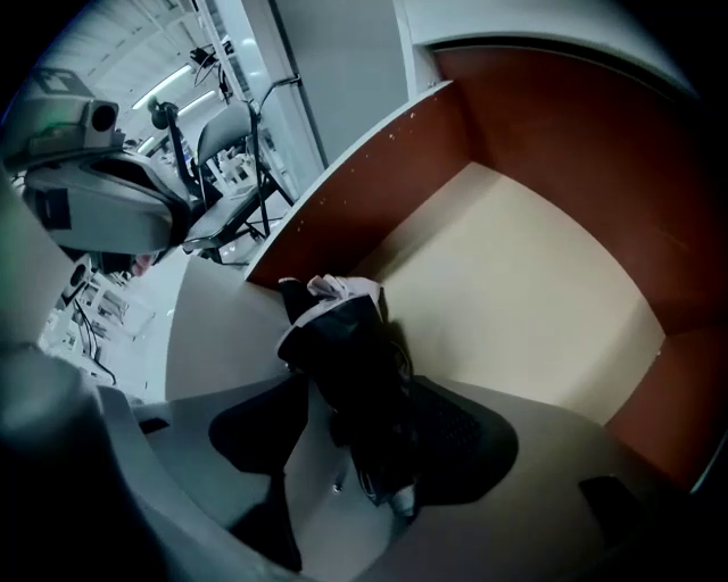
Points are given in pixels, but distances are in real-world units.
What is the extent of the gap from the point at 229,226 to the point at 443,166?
70.2cm

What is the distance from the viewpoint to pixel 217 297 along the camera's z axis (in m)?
0.12

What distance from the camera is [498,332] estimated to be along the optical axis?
0.11 meters

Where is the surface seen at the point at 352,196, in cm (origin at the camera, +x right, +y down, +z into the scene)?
(-0.9, -8.7, 14.3)

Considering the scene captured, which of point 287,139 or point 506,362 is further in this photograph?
point 287,139

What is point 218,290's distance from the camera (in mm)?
123

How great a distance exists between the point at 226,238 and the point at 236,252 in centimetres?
61.8

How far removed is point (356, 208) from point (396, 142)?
69mm

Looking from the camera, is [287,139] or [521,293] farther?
[287,139]

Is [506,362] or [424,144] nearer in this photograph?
[506,362]

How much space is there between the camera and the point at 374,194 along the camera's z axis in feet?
0.49

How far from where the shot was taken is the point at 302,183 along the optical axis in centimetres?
51.7

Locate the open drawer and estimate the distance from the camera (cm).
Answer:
[513,273], 11.4 cm

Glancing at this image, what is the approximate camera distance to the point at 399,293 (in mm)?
169

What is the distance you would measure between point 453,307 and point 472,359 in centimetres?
4.6

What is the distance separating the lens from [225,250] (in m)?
1.09

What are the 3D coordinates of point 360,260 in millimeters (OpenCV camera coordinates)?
(-3, -39, 205)

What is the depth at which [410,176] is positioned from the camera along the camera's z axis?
5.87 inches
